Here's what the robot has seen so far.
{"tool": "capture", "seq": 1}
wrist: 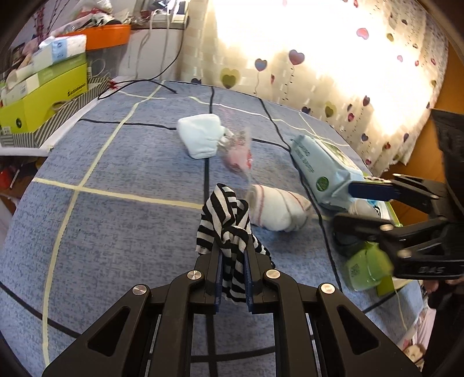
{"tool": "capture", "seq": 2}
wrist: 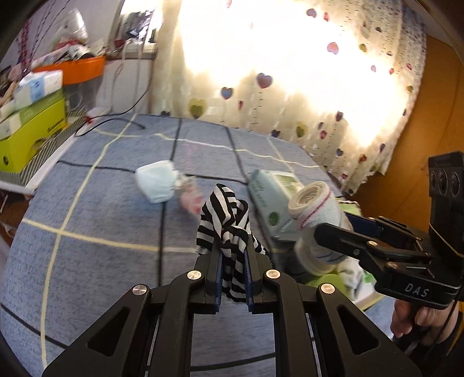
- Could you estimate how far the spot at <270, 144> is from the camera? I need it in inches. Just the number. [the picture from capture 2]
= 23.8
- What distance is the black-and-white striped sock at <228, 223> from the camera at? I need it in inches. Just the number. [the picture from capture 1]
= 4.4
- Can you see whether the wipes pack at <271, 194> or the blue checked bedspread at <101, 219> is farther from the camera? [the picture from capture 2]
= wipes pack
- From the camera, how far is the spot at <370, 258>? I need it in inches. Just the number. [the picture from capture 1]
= 6.1
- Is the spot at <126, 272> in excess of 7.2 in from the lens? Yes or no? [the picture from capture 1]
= No.
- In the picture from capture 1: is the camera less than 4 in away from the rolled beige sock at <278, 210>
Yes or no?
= No.
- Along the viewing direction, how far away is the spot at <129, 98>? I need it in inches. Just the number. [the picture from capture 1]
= 12.9
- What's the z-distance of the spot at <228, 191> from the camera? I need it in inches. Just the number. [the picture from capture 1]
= 5.3
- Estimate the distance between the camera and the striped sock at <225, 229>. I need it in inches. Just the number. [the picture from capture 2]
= 4.3
